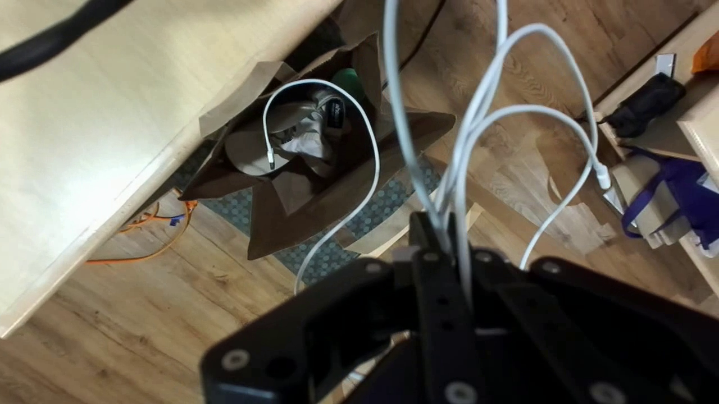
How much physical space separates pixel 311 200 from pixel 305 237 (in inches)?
9.86

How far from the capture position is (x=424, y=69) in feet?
4.24

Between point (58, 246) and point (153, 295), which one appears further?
point (153, 295)

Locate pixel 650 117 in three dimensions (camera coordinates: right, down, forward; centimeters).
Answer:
(86.5, -25.8, 123.9)

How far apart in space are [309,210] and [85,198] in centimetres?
28.1

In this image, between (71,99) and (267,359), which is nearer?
(267,359)

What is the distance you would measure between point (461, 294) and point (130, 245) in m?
1.43

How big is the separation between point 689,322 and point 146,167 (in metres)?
0.54

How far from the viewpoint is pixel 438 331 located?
88 millimetres

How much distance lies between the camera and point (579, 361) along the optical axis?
0.08 m

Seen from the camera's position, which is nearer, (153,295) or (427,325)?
(427,325)

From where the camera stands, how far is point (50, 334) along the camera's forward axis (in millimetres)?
1349

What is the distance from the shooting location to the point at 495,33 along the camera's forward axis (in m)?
1.27

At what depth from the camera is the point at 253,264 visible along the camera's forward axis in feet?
4.51

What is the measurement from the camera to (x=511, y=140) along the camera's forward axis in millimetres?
1377

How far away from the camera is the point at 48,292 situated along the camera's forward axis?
0.54 meters

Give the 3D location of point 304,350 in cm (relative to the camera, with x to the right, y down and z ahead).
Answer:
(-1.3, 3.3, 9.1)
